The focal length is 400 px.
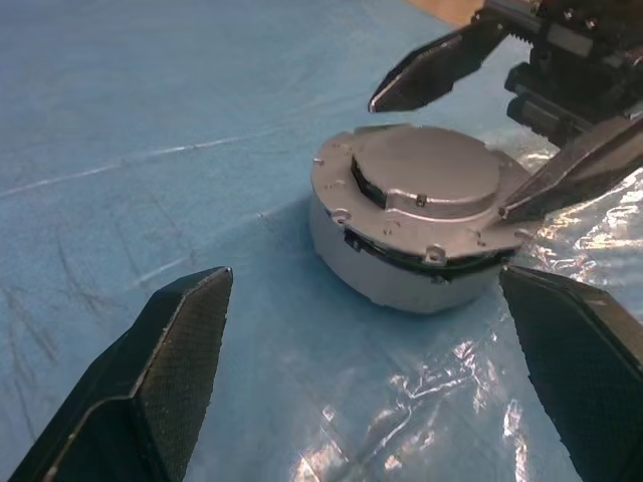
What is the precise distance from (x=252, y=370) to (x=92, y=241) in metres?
0.087

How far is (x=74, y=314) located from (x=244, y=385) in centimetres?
6.7

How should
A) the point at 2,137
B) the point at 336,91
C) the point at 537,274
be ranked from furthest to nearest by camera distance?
the point at 336,91
the point at 2,137
the point at 537,274

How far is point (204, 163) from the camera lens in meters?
0.206

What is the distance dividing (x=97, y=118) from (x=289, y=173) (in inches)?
4.32

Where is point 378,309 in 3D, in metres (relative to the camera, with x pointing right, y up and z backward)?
(0.023, -0.027, -0.161)

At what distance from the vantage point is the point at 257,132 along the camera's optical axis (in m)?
0.233

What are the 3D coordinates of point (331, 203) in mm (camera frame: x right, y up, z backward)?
(3, 15, -148)

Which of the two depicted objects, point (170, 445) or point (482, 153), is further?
point (482, 153)

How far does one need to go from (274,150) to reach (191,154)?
0.045 meters

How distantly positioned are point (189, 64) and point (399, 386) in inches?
9.64

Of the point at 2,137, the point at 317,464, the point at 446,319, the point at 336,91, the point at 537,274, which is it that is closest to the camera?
the point at 537,274

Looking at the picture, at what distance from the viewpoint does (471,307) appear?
16.6cm

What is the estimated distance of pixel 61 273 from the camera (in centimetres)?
14.9

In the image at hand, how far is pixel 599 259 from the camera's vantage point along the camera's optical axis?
202mm

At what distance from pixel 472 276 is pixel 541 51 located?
0.103 m

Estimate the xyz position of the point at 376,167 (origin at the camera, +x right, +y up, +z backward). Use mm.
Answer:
(21, 30, -154)

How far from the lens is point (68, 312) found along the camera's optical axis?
140mm

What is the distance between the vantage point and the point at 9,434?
4.43 inches

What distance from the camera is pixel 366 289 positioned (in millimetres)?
155

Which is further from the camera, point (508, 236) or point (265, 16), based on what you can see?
point (265, 16)

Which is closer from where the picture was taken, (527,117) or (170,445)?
(170,445)

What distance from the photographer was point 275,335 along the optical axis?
0.474ft
